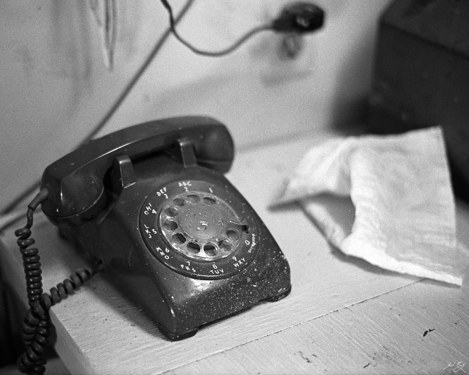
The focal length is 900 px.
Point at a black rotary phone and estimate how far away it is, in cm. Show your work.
Location: (167, 221)
Endpoints: (79, 149), (274, 300)
Size in pixels = sqrt((274 - 79)^2 + (300 - 149)^2) = 247 px
True size ≈ 21.8 cm
Depth = focal length * true size / size in pixels = 900 * 21.8 / 247 = 79.4 cm
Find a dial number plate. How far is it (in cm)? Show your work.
Location: (198, 230)
Endpoints: (142, 205), (253, 254)
Size in pixels = sqrt((253 - 142)^2 + (254 - 205)^2) = 121 px
True size ≈ 10.7 cm
Depth = focal length * true size / size in pixels = 900 * 10.7 / 121 = 79.6 cm
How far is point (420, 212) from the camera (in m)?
0.901
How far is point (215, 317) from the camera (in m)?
0.759
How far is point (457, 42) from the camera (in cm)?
91.8
